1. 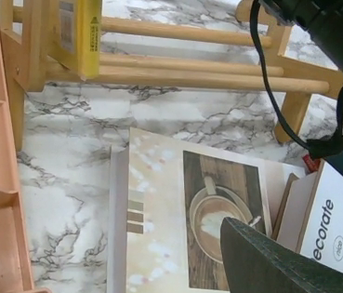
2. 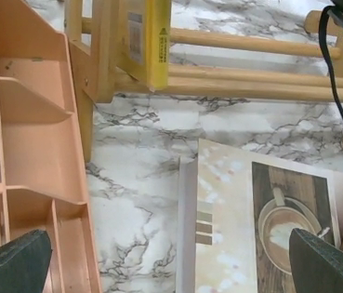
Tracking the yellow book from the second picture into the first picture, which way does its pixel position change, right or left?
Left
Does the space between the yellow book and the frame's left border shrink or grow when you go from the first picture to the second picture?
Grow
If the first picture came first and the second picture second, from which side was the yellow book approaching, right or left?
Left
